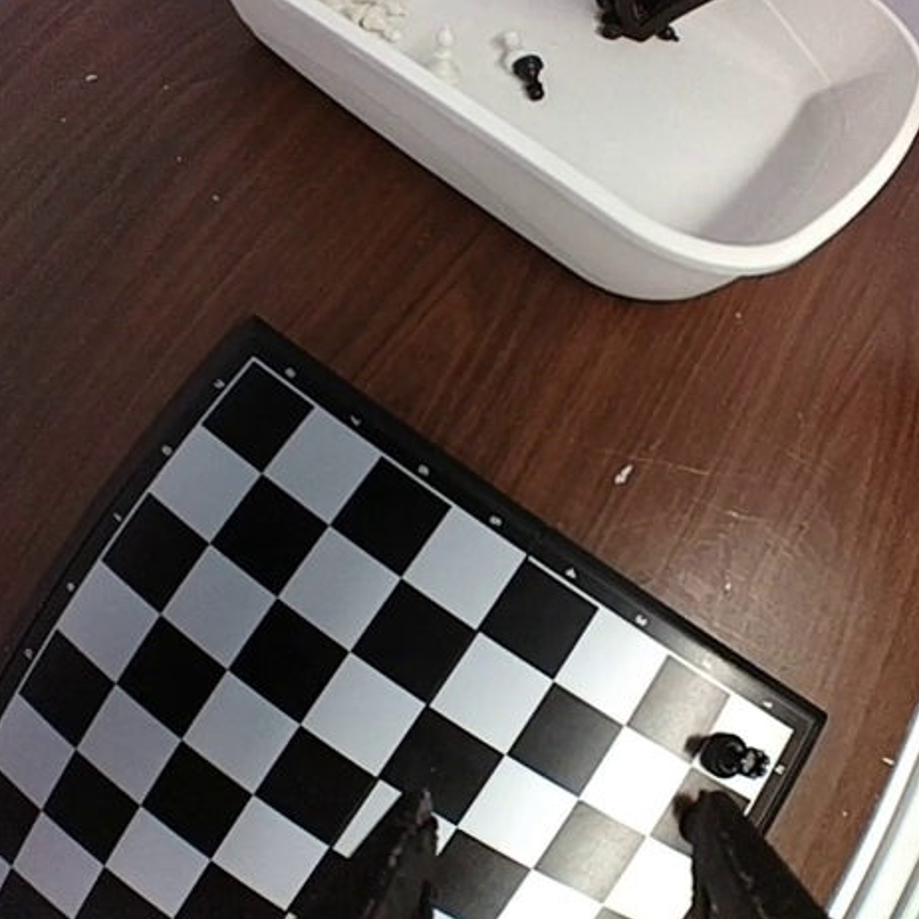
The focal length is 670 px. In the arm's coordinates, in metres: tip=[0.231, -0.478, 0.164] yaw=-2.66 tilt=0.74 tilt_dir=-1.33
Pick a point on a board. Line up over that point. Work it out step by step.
Board: at (300, 622)
Spot straight below the gripper: (482, 739)
Error right in the image: about -0.064 m
Error up in the image: about 0.038 m
Image right, in the arm's axes = (cos(yaw), sin(yaw)) = (cos(-2.66), sin(-2.66)) = (-0.886, -0.463)
Image up, in the arm's axes = (-sin(yaw), cos(yaw)) = (0.463, -0.886)
Move = error right * image right + error up * image up = -0.064 * (-0.886, -0.463) + 0.038 * (0.463, -0.886) = (0.074, -0.004) m
Target = tip + move = (0.231, -0.478) + (0.074, -0.004) = (0.305, -0.482) m
Length of the move = sqrt(0.074^2 + (-0.004)^2) = 0.074 m
Lined up to begin with (within 0.02 m)? 0.074 >= 0.02, so no
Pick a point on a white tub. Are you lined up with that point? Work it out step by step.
White tub: at (681, 169)
Spot straight below the gripper: (482, 739)
Error right in the image: about 0.090 m
Error up in the image: about 0.267 m
Image right, in the arm's axes = (cos(yaw), sin(yaw)) = (cos(-2.66), sin(-2.66)) = (-0.886, -0.463)
Image up, in the arm's axes = (-sin(yaw), cos(yaw)) = (0.463, -0.886)
Move = error right * image right + error up * image up = 0.090 * (-0.886, -0.463) + 0.267 * (0.463, -0.886) = (0.044, -0.278) m
Target = tip + move = (0.231, -0.478) + (0.044, -0.278) = (0.275, -0.756) m
Length of the move = sqrt(0.044^2 + (-0.278)^2) = 0.281 m
Lined up (within 0.02 m)? 0.281 >= 0.02, so no
